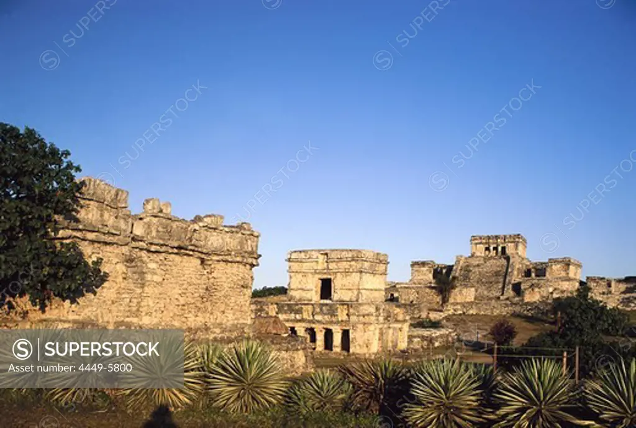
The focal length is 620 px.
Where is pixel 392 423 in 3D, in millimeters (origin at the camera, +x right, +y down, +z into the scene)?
(1564, 4375, 12875)

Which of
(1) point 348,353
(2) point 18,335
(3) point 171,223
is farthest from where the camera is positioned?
(1) point 348,353

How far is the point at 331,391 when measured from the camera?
43.9ft

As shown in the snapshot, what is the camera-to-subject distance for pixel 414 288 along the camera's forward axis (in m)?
56.3

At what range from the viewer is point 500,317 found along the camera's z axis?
45625mm

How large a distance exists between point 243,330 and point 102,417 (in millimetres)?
6746

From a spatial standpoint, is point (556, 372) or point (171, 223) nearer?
point (556, 372)

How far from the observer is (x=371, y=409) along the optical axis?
531 inches

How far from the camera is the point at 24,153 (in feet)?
40.1

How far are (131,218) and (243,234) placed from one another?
13.4 feet

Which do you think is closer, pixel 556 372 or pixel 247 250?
pixel 556 372

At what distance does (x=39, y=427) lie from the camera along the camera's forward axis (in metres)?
10.2

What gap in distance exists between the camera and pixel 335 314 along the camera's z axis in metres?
28.5

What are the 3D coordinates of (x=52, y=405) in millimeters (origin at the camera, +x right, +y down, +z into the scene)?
(-4691, 3380, 10883)

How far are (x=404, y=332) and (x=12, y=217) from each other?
897 inches

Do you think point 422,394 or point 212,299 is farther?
point 212,299

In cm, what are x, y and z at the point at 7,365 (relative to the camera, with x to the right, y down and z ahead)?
(-580, 283, 1149)

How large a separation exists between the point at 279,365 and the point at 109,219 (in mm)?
5037

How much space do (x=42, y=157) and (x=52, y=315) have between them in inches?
126

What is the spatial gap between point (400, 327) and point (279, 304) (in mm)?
6199

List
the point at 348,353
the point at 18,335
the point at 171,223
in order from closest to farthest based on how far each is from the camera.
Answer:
the point at 18,335 < the point at 171,223 < the point at 348,353

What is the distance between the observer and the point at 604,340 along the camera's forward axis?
26172 mm

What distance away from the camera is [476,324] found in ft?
139
